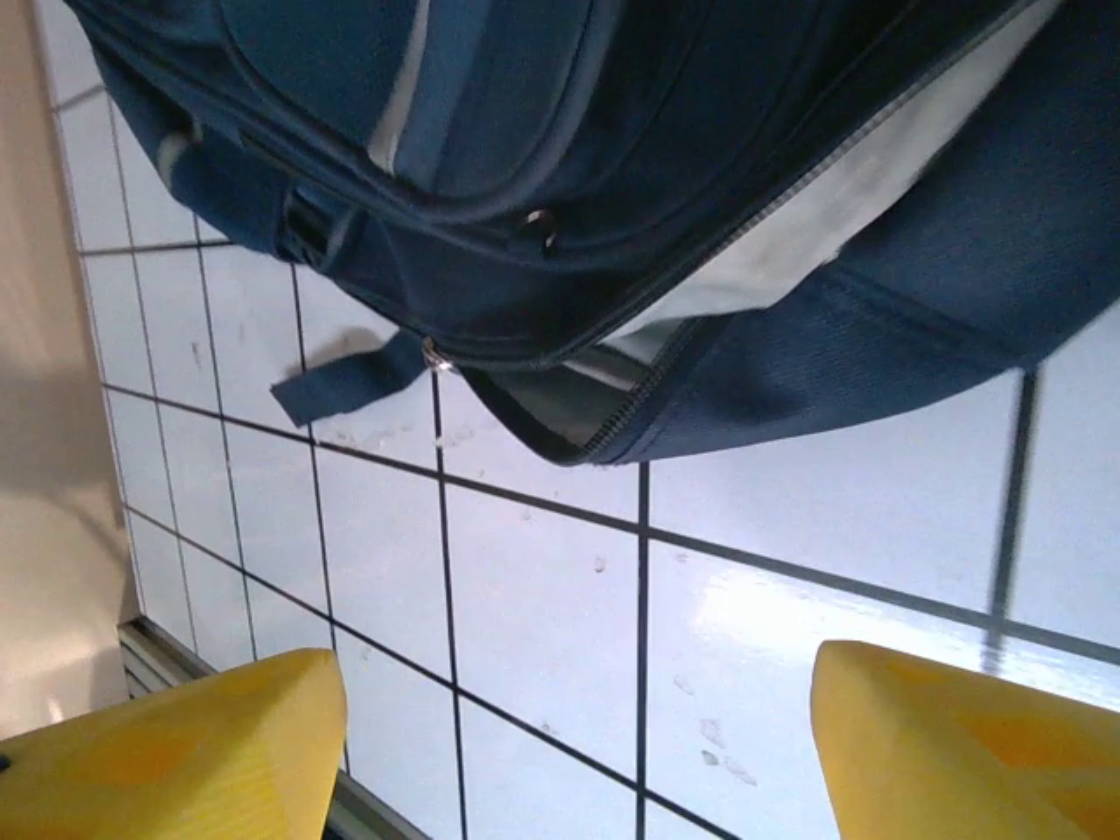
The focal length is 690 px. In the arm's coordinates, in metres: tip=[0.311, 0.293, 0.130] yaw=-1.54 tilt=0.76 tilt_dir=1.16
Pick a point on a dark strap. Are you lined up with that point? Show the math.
Dark strap: at (347, 384)
Going straight down, the gripper lands at: (859, 500)
Offset right in the picture: about -0.206 m
Offset up in the picture: about 0.021 m
Picture right, in the arm's axes = (cos(yaw), sin(yaw)) = (cos(-1.54), sin(-1.54)) = (0.031, -1.000)
Picture up, in the arm's axes = (-sin(yaw), cos(yaw)) = (1.000, 0.031)
Move = offset right * picture right + offset up * picture up = -0.206 * (0.031, -1.000) + 0.021 * (1.000, 0.031) = (0.015, 0.207) m
New position = tip + move = (0.311, 0.293) + (0.015, 0.207) = (0.326, 0.500) m
Length of the move = sqrt(0.015^2 + 0.207^2) = 0.208 m
Lined up (within 0.02 m)? 0.208 >= 0.02, so no
